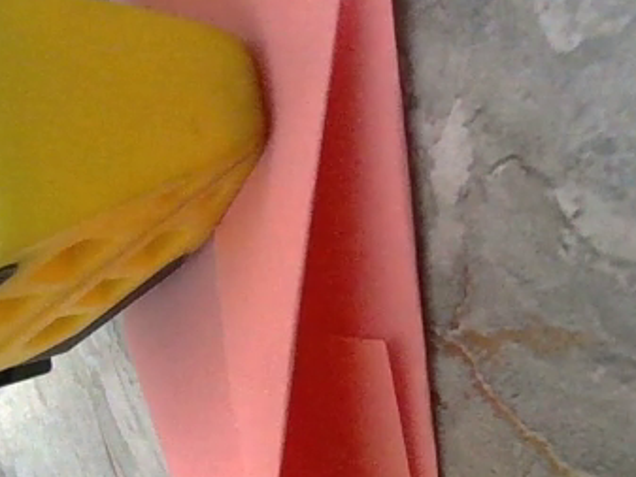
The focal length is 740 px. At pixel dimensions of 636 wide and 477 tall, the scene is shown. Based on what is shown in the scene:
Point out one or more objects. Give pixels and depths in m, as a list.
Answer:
- paper (316, 232): 0.093 m

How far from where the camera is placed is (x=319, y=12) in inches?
3.41

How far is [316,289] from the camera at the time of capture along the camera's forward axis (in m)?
0.093

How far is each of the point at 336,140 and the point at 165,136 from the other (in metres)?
0.020

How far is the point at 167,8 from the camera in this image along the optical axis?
121mm

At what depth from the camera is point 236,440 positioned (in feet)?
0.390

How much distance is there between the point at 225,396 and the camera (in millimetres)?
123

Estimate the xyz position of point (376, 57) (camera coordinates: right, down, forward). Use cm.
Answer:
(0.6, -1.9, 8.3)

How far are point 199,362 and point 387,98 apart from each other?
69 mm

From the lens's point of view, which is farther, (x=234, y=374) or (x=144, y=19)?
(x=234, y=374)

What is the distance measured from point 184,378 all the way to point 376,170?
71 mm

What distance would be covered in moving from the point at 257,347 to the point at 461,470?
37 millimetres

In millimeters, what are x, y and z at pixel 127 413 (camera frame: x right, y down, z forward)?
(-47, 43, 177)

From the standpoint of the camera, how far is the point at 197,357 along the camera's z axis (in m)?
0.133

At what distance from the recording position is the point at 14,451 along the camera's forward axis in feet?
1.125

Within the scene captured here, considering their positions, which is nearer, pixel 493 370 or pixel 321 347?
pixel 493 370

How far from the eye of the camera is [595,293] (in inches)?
2.45

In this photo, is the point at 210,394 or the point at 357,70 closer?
the point at 357,70
